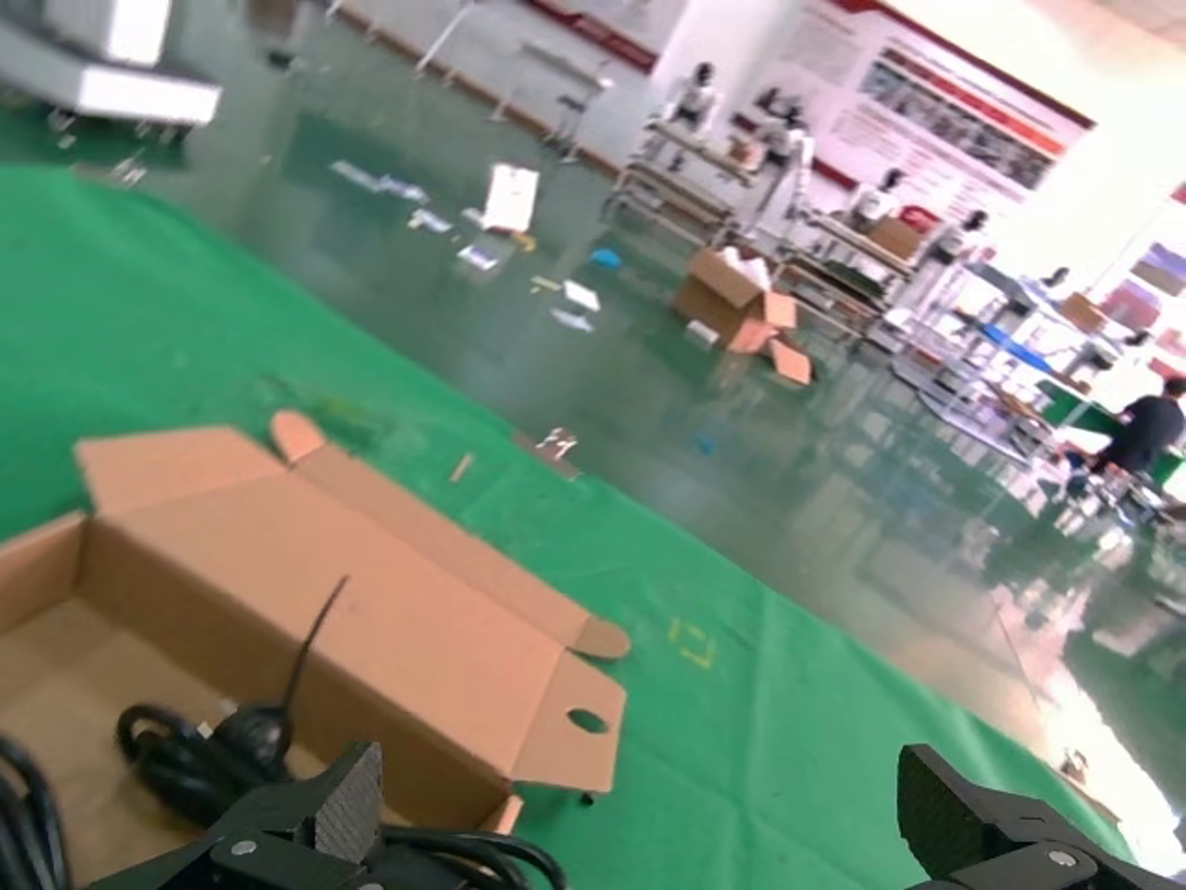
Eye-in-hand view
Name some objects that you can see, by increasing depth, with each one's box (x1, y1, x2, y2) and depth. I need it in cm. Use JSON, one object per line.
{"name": "open cardboard box", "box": [0, 415, 628, 877], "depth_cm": 34.9}
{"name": "open cardboard box", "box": [675, 248, 810, 384], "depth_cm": 411.7}
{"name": "white wall poster", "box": [754, 0, 1093, 217], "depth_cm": 651.7}
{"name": "metal workbench", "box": [604, 121, 754, 245], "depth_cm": 662.6}

